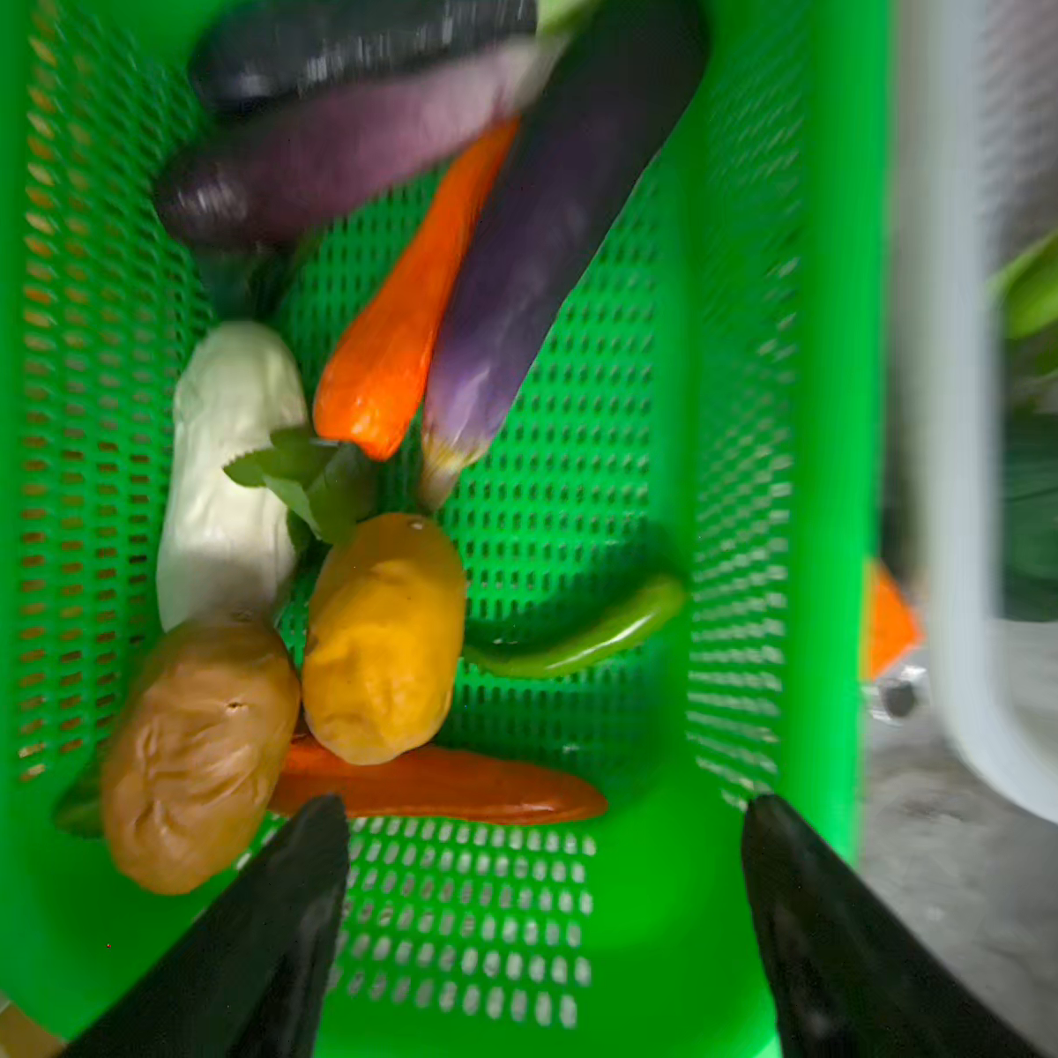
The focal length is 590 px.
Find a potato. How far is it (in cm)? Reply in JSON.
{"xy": [195, 755], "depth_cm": 18.1}
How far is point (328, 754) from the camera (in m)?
0.233
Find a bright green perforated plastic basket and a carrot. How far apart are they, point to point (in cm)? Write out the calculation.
Bright green perforated plastic basket: pixel (689, 438), depth ≈ 23.5 cm
Carrot: pixel (371, 387), depth ≈ 22.1 cm
Difference across the image ≈ 12.3 cm
Depth difference = 23.5 - 22.1 = 1.4 cm
Straight-line distance = √(difference across the image² + depth difference²) = √(12.3² + 1.4²) = 12.4 cm
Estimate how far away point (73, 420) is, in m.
0.201
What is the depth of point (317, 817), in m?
0.087
